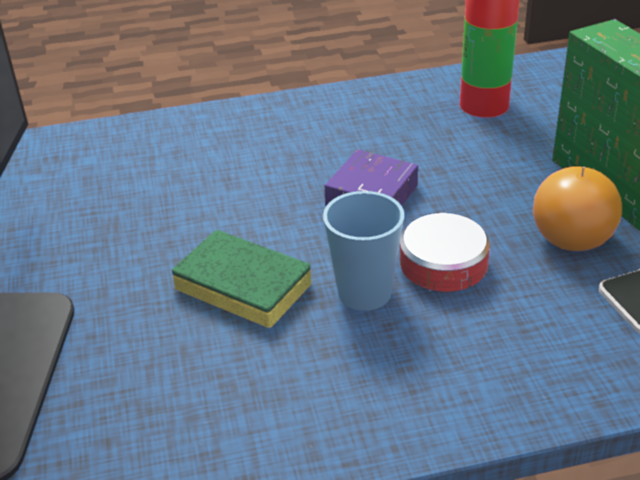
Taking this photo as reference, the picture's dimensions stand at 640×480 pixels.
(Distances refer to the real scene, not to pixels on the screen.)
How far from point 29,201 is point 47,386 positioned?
0.961 feet

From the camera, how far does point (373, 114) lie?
1.143 metres

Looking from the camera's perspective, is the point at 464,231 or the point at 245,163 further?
the point at 245,163

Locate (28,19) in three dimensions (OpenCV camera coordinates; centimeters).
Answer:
(-107.6, -81.4, 347.0)

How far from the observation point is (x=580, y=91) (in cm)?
96.5

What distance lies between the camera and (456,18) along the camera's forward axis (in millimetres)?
3334

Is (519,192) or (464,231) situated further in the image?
(519,192)

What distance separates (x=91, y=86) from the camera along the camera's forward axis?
10.007 feet

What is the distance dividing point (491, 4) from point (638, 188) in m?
0.269

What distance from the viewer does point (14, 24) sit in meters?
3.441

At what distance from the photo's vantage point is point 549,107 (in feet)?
3.739

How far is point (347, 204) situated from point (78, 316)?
272 mm

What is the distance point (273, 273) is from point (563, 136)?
0.365 meters

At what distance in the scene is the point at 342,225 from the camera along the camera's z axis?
34.14 inches

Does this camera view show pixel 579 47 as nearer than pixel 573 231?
No

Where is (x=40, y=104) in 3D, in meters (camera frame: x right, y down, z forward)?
(-0.883, -0.428, 2.971)

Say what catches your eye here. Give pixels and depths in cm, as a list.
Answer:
- cup (367, 256): 81.9 cm
- sponge (242, 277): 87.4 cm

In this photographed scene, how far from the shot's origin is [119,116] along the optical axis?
1164 mm
